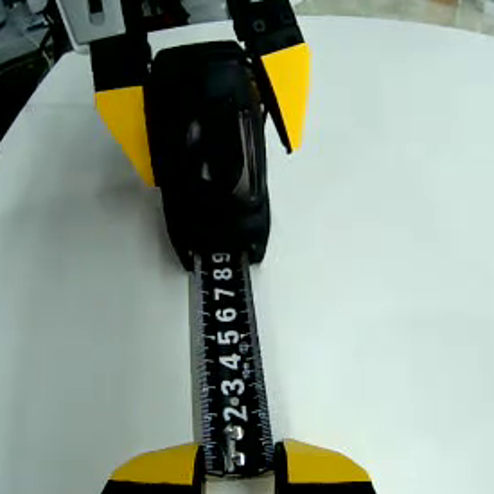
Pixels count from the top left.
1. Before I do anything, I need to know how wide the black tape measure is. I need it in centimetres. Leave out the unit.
2.3
